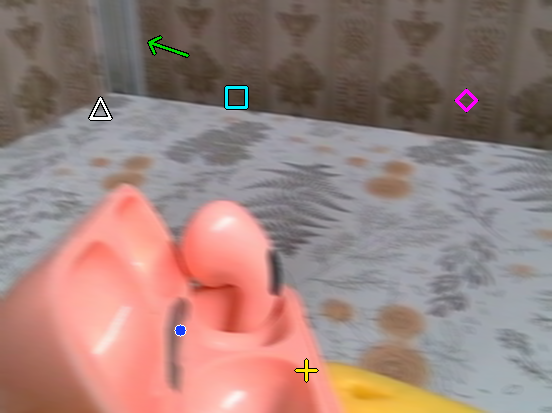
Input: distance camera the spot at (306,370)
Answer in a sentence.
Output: I'd estimate 77 mm.
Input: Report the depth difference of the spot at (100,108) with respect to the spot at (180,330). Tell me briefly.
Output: About 614 mm further away.
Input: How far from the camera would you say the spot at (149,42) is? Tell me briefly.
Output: Close to 775 mm.
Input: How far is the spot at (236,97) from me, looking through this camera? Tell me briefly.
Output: Maybe 763 mm.
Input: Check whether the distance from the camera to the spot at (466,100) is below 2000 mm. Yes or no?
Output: Yes
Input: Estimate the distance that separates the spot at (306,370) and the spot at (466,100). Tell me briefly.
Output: About 623 mm, straight-line.
